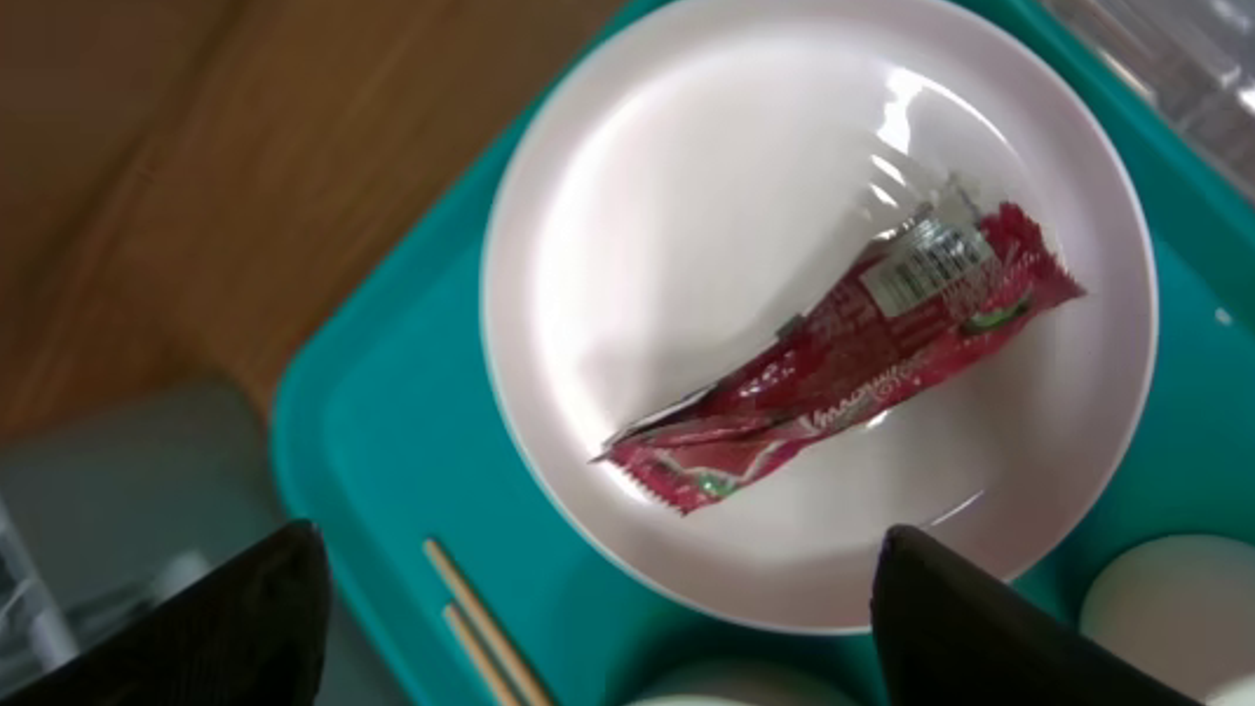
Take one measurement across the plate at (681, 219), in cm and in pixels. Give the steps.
Physical size ~ 19.1 cm
Edge pixels: (503, 410), (1129, 188)
Apparent size = sqrt((1129 - 503)**2 + (410 - 188)**2) = 664 px
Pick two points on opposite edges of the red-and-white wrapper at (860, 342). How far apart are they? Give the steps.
Physical size ~ 12.8 cm
Edge pixels: (643, 484), (1038, 227)
Apparent size = sqrt((1038 - 643)**2 + (484 - 227)**2) = 471 px
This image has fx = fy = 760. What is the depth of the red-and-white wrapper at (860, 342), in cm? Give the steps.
Distance = focal length * physical size / apparent size = 760 * 12.8 / 471 = 20.7 cm
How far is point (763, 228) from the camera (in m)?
0.238
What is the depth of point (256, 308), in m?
0.329
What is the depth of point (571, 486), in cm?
25.6
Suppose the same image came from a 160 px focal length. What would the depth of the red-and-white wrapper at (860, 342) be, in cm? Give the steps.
Distance = focal length * physical size / apparent size = 160 * 12.8 / 471 = 4.3 cm
